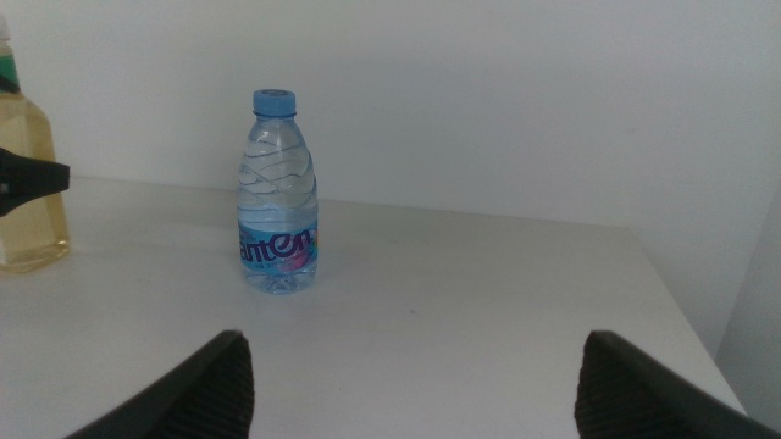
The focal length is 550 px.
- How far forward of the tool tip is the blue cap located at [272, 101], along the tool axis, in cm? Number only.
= 33.2
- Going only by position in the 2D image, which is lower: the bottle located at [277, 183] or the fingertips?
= the fingertips
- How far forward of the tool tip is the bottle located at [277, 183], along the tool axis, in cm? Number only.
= 32.4
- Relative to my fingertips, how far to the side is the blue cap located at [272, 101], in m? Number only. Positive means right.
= -0.100
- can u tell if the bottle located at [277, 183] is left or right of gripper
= left
